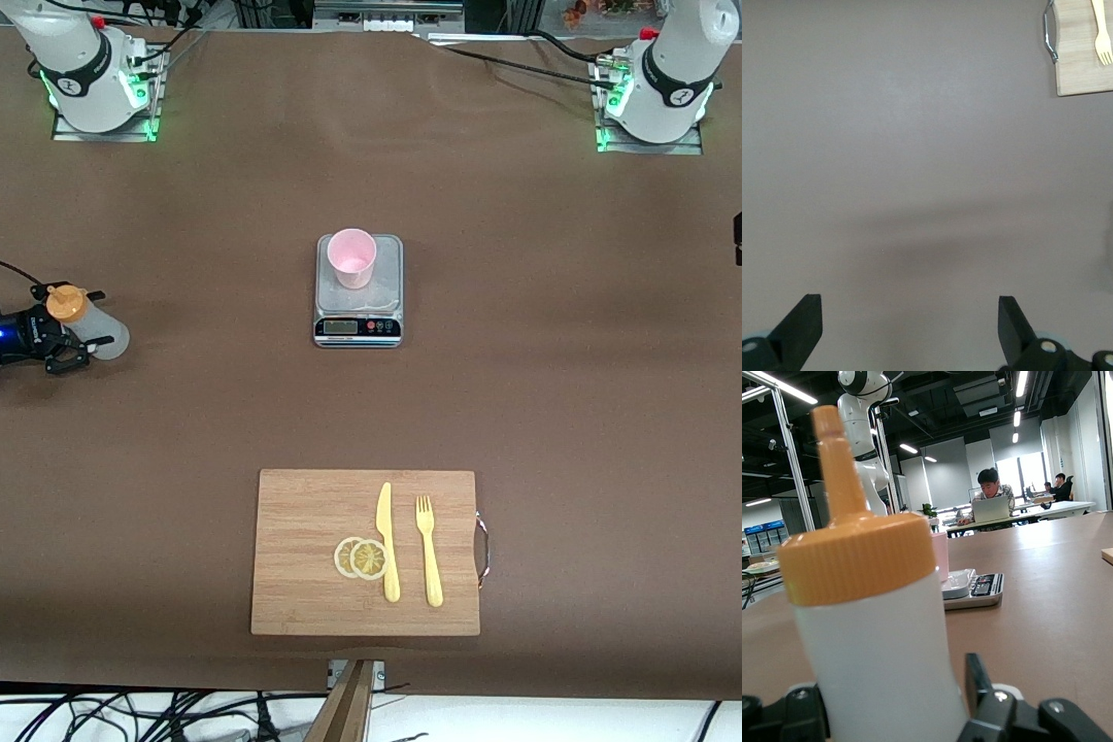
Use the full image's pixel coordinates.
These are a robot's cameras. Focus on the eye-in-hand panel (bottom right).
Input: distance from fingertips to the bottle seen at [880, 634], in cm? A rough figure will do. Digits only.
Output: 8
